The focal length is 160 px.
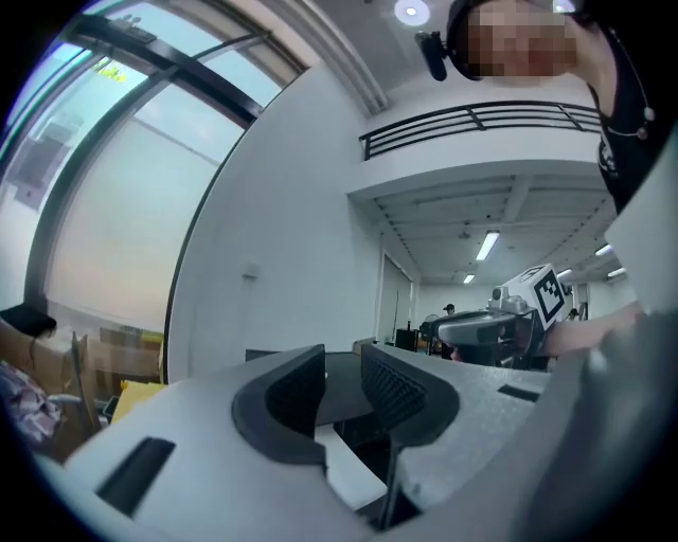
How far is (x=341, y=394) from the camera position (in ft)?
1.338

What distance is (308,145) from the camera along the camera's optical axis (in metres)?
1.229

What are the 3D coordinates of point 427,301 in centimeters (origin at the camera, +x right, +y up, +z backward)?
(297.5, -114.8, -497.4)

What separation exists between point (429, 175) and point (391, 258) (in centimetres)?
210.2

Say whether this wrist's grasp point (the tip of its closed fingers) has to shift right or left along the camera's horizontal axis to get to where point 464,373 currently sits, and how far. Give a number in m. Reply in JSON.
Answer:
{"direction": "right", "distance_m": 0.044}

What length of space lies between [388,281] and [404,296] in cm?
149.8

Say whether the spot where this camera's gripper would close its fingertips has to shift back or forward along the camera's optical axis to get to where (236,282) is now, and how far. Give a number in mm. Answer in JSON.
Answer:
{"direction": "forward", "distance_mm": 685}

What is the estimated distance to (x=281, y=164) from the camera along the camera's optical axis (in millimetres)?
1018

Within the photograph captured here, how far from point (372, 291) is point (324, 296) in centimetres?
102.9

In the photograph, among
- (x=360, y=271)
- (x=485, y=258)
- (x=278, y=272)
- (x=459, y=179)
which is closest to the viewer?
(x=278, y=272)

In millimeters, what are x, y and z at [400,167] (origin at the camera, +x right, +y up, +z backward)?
(626, 1028, -1424)

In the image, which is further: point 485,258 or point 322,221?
point 485,258

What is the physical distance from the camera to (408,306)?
188.45 inches

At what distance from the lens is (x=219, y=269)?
71.9 centimetres

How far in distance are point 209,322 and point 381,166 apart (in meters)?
2.007

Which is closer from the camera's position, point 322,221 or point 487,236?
point 322,221

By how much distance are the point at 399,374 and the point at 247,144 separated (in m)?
1.281

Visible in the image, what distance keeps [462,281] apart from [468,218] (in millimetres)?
3222

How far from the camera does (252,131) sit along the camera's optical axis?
0.803 metres

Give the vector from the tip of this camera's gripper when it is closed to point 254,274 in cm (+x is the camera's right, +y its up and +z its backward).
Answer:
(-51.7, 1.1, -77.7)

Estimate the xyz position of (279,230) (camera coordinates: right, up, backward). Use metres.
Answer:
(-0.412, 0.254, -1.026)

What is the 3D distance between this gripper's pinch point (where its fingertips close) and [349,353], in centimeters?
89.3

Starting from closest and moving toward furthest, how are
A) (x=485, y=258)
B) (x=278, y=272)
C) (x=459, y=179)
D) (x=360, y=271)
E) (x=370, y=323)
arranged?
(x=278, y=272)
(x=459, y=179)
(x=360, y=271)
(x=370, y=323)
(x=485, y=258)

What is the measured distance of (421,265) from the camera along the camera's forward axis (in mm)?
4405

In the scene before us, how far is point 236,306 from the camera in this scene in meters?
0.787

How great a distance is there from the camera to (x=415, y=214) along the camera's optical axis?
2.243m

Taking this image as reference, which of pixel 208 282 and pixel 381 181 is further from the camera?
pixel 381 181
